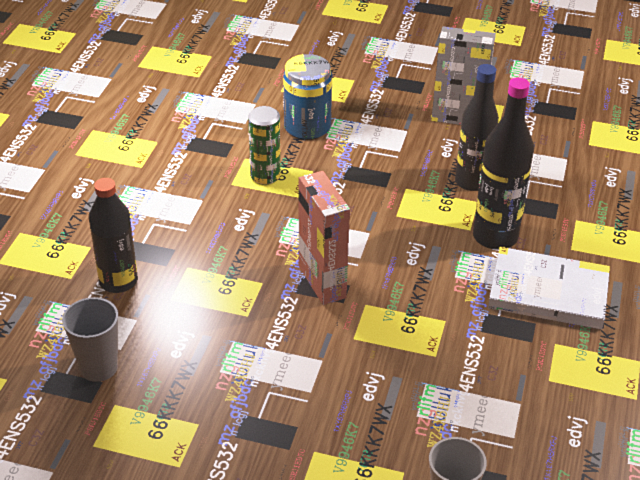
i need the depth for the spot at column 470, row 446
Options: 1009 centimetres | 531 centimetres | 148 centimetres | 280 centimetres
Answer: 148 centimetres
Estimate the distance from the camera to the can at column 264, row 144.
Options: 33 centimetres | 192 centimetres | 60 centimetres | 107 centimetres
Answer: 192 centimetres
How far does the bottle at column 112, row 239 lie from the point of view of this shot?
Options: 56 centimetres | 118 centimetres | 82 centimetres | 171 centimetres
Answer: 171 centimetres
